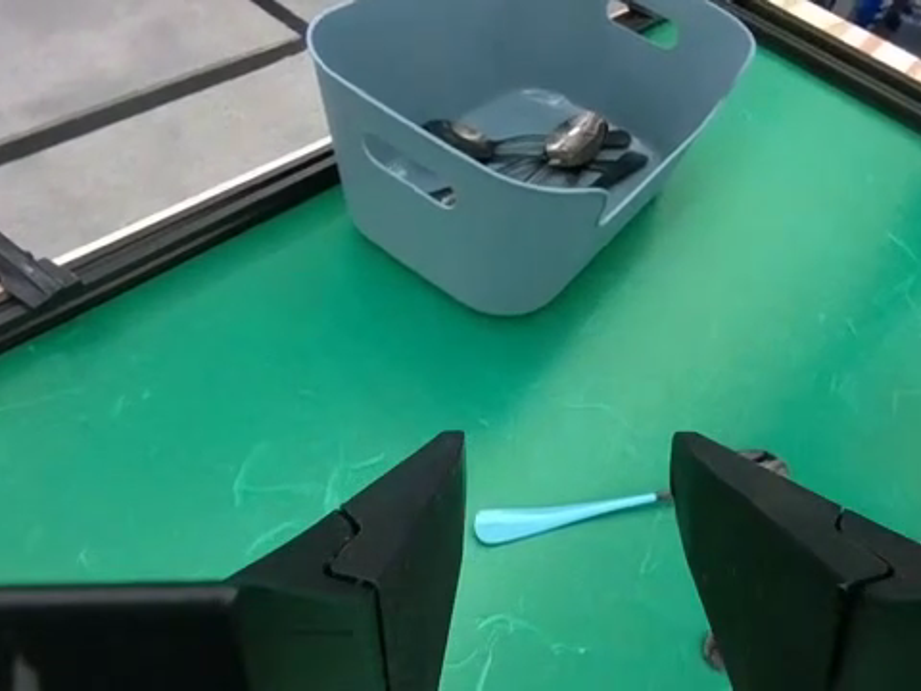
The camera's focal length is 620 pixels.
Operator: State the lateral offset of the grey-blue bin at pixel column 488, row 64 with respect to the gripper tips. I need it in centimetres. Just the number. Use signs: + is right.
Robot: -3.0
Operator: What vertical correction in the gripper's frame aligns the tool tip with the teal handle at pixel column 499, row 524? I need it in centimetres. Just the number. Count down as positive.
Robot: 12.5
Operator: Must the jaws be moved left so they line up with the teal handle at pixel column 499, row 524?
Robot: Yes.
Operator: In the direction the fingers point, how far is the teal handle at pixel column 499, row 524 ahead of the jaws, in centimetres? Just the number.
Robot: 15.7
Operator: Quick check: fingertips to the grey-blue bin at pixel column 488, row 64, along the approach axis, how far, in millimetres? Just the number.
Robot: 419
